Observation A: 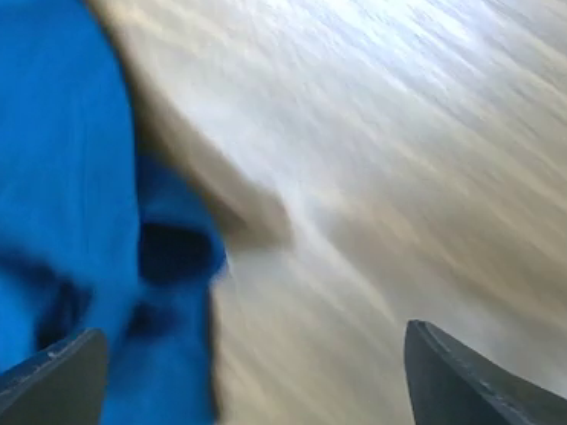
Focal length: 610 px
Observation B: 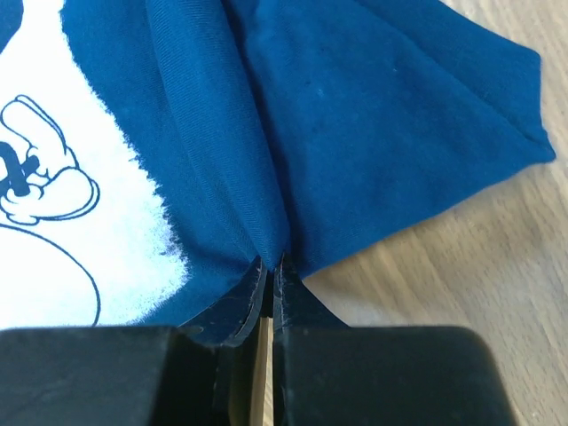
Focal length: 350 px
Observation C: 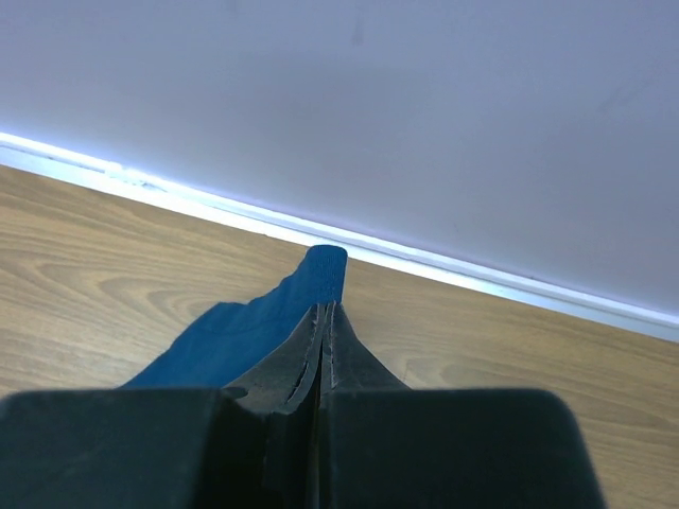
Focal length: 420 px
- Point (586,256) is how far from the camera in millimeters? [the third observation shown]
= 239
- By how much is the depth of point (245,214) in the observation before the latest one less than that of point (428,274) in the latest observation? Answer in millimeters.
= 155
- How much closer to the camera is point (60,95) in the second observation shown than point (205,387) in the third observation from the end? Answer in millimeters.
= 77
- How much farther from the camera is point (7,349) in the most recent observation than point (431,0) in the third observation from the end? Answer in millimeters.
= 99
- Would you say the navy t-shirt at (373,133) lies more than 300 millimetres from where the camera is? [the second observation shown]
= Nope.
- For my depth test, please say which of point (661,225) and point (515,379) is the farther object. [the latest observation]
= point (515,379)
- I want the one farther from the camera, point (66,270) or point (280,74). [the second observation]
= point (66,270)
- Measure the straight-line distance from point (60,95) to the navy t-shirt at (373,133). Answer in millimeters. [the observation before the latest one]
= 136
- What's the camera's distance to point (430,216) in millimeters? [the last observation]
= 246
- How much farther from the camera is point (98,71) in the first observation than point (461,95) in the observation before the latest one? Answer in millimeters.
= 99
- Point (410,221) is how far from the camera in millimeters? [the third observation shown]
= 258
